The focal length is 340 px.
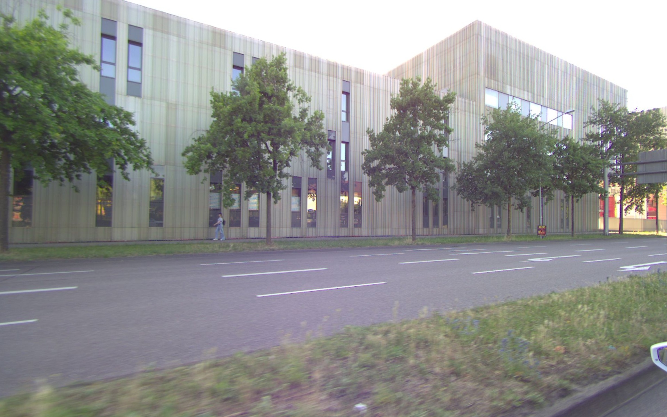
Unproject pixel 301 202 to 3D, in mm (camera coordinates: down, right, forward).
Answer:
(-632, -2655, 25815)

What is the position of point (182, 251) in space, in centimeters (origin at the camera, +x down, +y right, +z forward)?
(159, -625, 1398)

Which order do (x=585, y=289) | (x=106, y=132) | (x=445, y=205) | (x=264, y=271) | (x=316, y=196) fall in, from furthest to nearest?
(x=445, y=205) → (x=316, y=196) → (x=106, y=132) → (x=264, y=271) → (x=585, y=289)

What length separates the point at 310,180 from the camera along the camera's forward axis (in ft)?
86.1

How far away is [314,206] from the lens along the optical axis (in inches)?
1033

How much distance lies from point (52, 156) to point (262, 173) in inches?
367

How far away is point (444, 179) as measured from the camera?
3364 cm

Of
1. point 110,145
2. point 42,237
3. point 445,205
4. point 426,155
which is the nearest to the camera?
point 110,145

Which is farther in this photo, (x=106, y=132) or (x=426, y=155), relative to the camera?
(x=426, y=155)

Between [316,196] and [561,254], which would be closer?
[561,254]

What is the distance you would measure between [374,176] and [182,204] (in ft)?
40.1

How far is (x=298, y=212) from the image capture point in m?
25.6

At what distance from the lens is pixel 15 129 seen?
1104 cm

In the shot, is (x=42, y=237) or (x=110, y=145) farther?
(x=42, y=237)

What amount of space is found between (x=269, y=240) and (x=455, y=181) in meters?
17.9

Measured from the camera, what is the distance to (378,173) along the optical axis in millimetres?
21850

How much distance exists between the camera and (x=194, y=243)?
16.9m

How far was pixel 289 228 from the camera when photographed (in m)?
25.3

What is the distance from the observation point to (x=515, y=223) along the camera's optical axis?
3949cm

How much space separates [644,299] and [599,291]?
20.9 inches

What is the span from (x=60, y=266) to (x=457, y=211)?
31.9 m

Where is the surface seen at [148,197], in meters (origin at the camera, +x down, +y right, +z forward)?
(-0.76, -11.40, 20.77)

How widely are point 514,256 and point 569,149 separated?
24714mm
